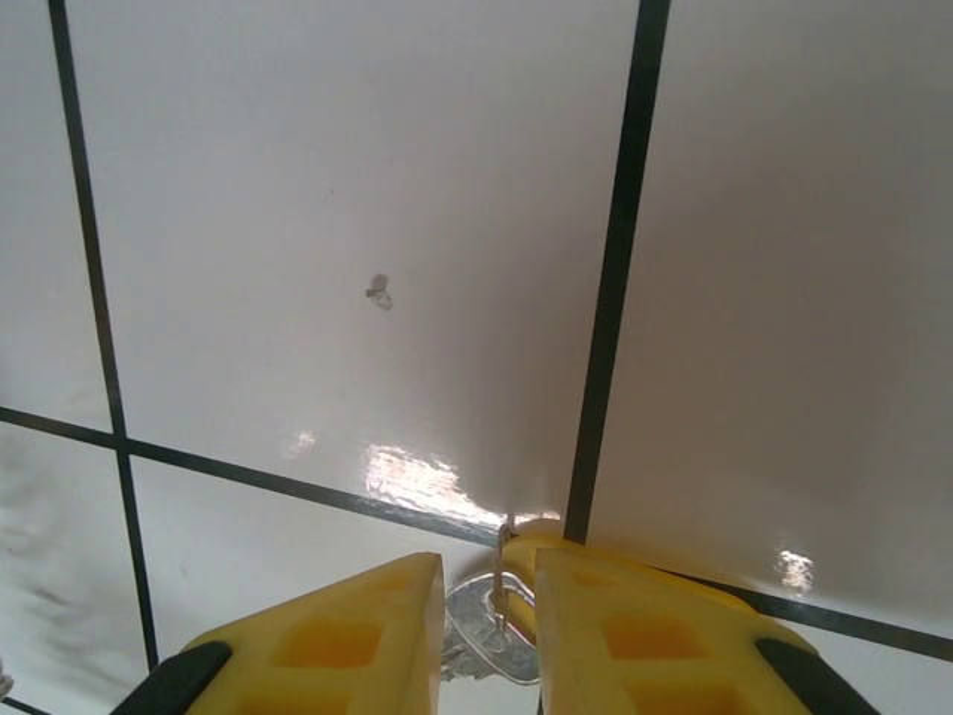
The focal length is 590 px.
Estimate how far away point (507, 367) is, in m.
0.096
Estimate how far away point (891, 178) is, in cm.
7.3
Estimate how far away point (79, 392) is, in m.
0.128
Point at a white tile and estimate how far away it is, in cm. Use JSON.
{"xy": [51, 373], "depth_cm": 12.8}
